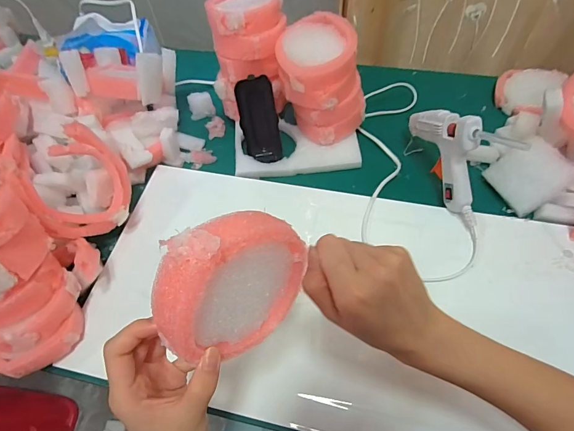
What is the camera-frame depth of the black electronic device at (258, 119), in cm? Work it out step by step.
Edge pixels: (251, 76), (265, 163)
Actual size parallel to the image plane: about 12.4 cm
Size in the image = sqrt((265 - 251)^2 + (163 - 76)^2) = 88 px
Focal length: about 350 px
Distance from the camera = focal length * actual size / size in the image = 350 * 12.4 / 88 = 49.3 cm
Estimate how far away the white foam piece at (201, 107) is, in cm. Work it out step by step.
Edge pixels: (197, 91), (204, 119)
Actual size parallel to the image plane: about 4.6 cm
Size in the image = sqrt((204 - 197)^2 + (119 - 91)^2) = 29 px
Distance from the camera = focal length * actual size / size in the image = 350 * 4.6 / 29 = 55.5 cm
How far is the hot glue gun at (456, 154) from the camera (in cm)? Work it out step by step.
Edge pixels: (409, 119), (528, 148)
Actual size parallel to the image plane: about 15.0 cm
Size in the image = sqrt((528 - 409)^2 + (148 - 119)^2) = 122 px
Distance from the camera = focal length * actual size / size in the image = 350 * 15.0 / 122 = 43.0 cm
